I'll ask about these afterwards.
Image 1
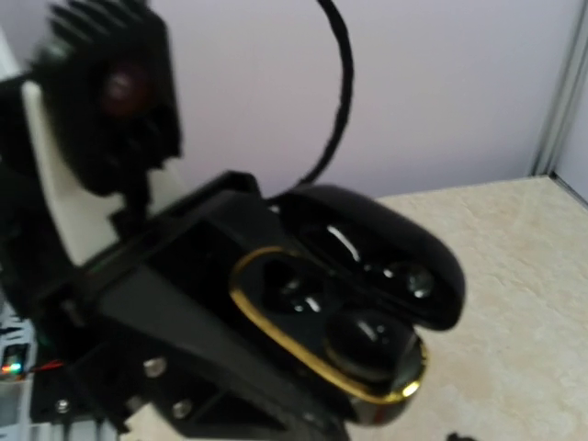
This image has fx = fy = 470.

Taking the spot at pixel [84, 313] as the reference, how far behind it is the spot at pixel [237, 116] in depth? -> 462 mm
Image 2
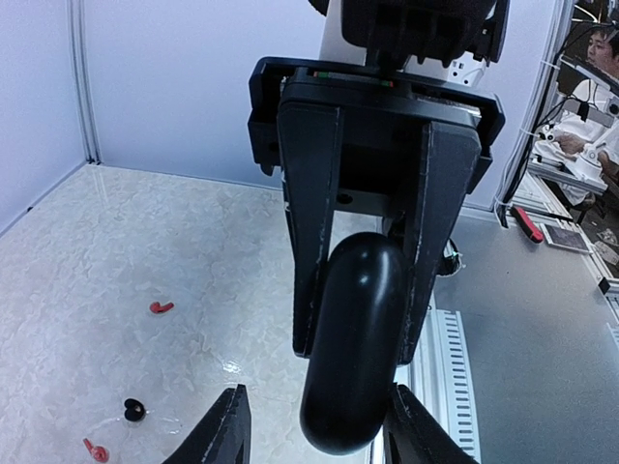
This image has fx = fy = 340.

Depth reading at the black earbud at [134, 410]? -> 299 mm
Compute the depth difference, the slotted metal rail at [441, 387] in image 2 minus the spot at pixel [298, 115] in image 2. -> 261 mm
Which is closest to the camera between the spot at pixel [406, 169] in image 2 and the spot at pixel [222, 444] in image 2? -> the spot at pixel [222, 444] in image 2
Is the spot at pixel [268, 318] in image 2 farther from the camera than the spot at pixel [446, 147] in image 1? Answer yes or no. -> no
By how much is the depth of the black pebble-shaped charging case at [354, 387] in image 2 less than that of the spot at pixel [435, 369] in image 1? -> 364 mm
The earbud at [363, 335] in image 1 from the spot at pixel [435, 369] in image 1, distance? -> 390 mm
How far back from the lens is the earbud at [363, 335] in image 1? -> 95 mm
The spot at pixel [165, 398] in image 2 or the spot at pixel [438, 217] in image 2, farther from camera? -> the spot at pixel [165, 398] in image 2
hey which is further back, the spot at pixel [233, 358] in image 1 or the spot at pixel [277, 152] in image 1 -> the spot at pixel [277, 152] in image 1
